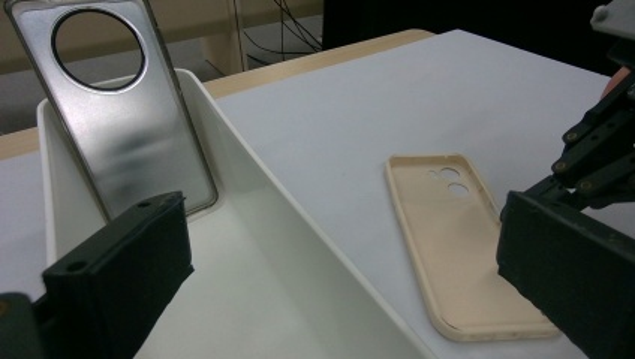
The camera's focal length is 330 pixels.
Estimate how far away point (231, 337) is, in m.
0.19
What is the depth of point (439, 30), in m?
1.21
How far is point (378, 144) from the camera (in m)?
0.35
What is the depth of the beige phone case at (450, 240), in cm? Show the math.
True size ≈ 17.1 cm
Opposite edges: (408, 155), (500, 339)
Size in the image = √((500 − 408)² + (339 − 155)²) = 206 px
Distance from the camera = focal length × true size ÷ size in the image = 330 × 17.1 ÷ 206 = 27.4 cm
